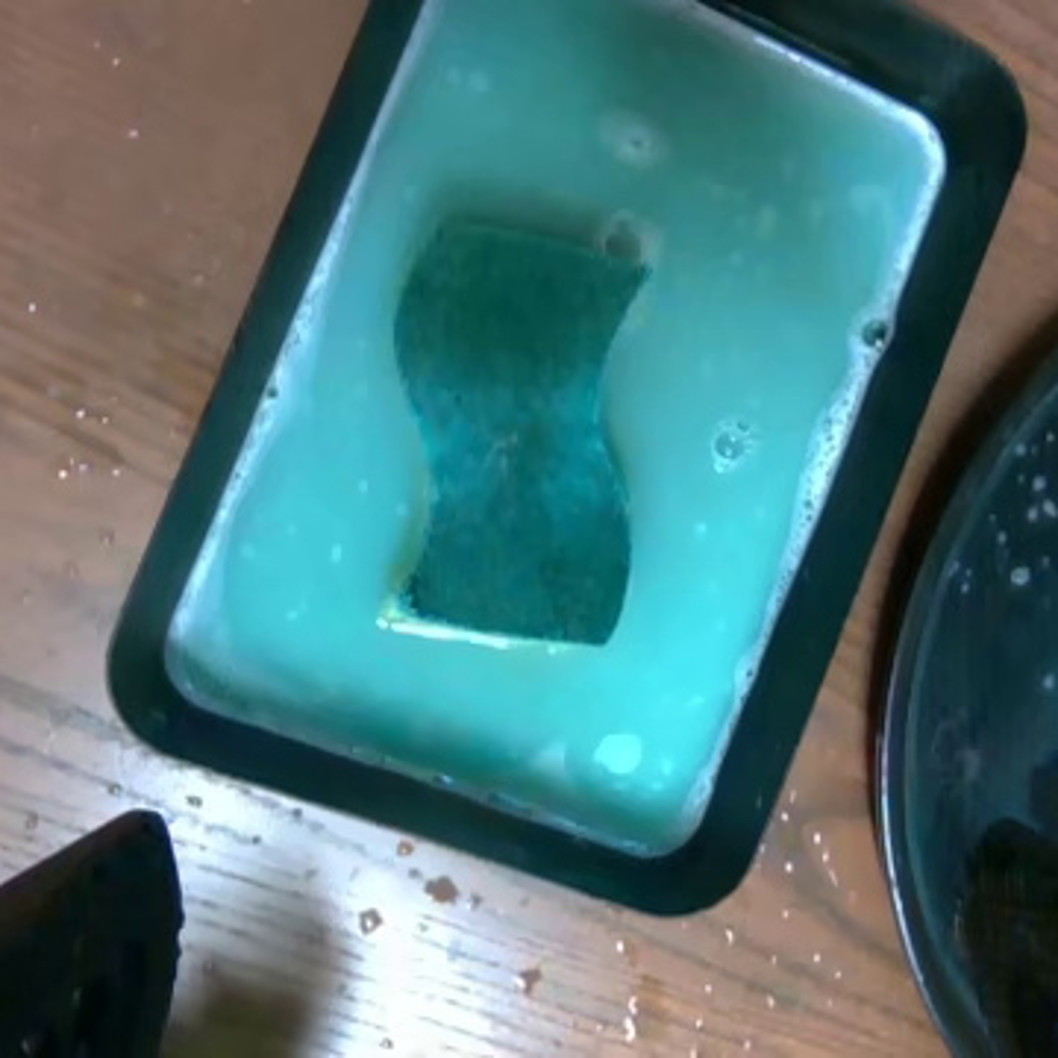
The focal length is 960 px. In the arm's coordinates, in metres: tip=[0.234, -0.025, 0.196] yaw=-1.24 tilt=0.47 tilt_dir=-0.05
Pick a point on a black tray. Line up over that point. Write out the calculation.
Black tray: pixel (938, 72)
Where the gripper would land: (449, 627)
Gap right in the image ≈ 0.149 m
Gap up in the image ≈ 0.173 m
Image right, in the arm's axes = (cos(yaw), sin(yaw)) = (cos(-1.24), sin(-1.24)) = (0.325, -0.946)
Image up, in the arm's axes = (-sin(yaw), cos(yaw)) = (0.946, 0.325)
Move = gap right × image right + gap up × image up = 0.149 × (0.325, -0.946) + 0.173 × (0.946, 0.325) = (0.212, -0.085) m
Target = tip + move = (0.234, -0.025) + (0.212, -0.085) = (0.446, -0.110) m
Length of the move = √(0.212² + (-0.085)²) = 0.228 m
Lined up to begin with (within 0.02 m)? 0.228 ≥ 0.02, so no
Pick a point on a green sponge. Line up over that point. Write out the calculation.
Green sponge: pixel (515, 298)
Where the gripper would land: (449, 627)
Gap right in the image ≈ 0.019 m
Gap up in the image ≈ 0.099 m
Image right, in the arm's axes = (cos(yaw), sin(yaw)) = (cos(-1.24), sin(-1.24)) = (0.325, -0.946)
Image up, in the arm's axes = (-sin(yaw), cos(yaw)) = (0.946, 0.325)
Move = gap right × image right + gap up × image up = 0.019 × (0.325, -0.946) + 0.099 × (0.946, 0.325) = (0.100, 0.014) m
Target = tip + move = (0.234, -0.025) + (0.100, 0.014) = (0.334, -0.011) m
Length of the move = √(0.100² + 0.014²) = 0.101 m
Lined up to begin with (within 0.02 m)? 0.101 ≥ 0.02, so no
